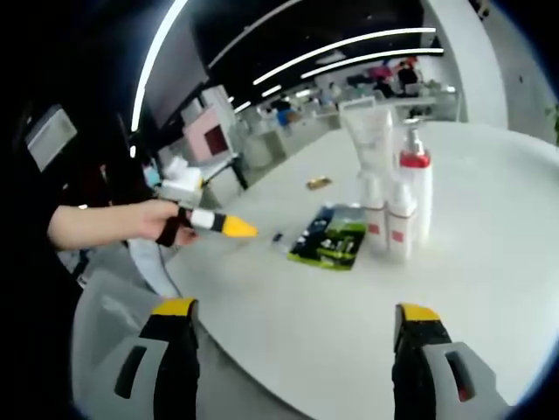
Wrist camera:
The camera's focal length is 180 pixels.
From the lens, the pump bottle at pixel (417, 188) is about 17.0 cm away.
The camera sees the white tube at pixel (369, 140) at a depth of 19.2 cm.
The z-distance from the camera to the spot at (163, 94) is 54.7 cm.
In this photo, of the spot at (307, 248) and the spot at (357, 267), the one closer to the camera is the spot at (357, 267).
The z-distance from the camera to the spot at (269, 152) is 356.5 cm.
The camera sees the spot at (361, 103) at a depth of 145.0 cm.
